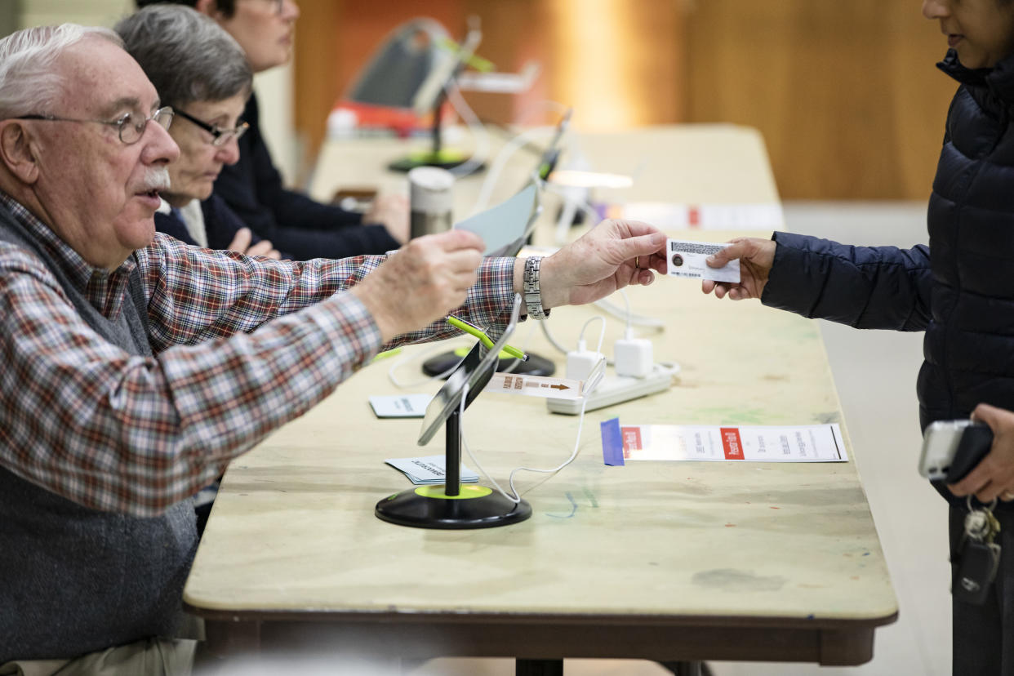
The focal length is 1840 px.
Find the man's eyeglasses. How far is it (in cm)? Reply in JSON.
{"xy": [124, 124], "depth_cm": 187.8}
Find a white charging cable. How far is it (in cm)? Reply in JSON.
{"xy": [556, 469], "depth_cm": 199.3}
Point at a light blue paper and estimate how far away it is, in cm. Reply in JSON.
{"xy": [505, 222], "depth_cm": 197.7}
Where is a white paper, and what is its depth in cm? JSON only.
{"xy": [733, 443], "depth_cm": 207.0}
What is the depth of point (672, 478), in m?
1.98
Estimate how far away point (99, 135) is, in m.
1.85
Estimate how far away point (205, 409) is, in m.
1.69
